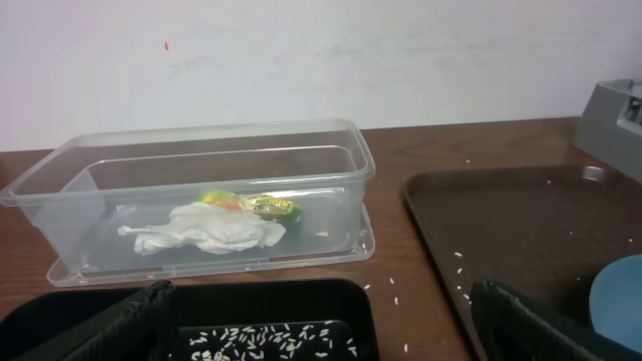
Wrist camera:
<question>Give me the fingertip distance to the brown tray located at (x=538, y=224). I need it in mm. Roughly is fine.</question>
<answer>363</answer>
